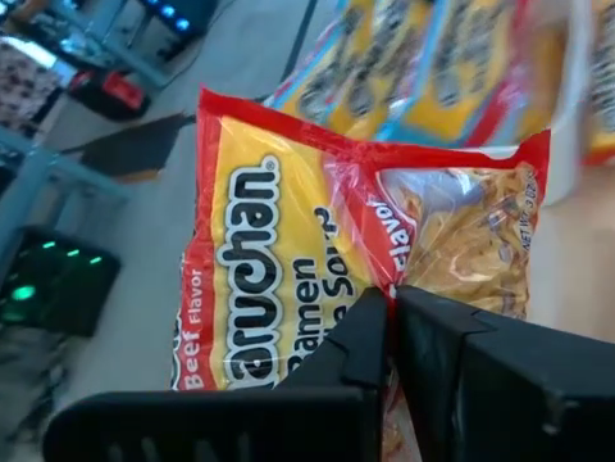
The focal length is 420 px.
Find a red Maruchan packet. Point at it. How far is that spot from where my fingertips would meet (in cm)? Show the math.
Where the fingertips would meet: pixel (388, 308), depth ≈ 11.0 cm
Red Maruchan packet: pixel (336, 216), depth ≈ 11.8 cm
Ahead = object depth − fingertip depth = 11.8 − 11.0 = 0.8 cm
Right of the fingertips ≈ -1.4 cm
Down from the fingertips ≈ -2.5 cm
Distance = √(ahead² + right² + down²) = √(0.8² + (-1.4)² + (-2.5)²) = 3.0 cm
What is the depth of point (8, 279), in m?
1.830
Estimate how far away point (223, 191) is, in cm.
12.1
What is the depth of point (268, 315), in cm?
11.2
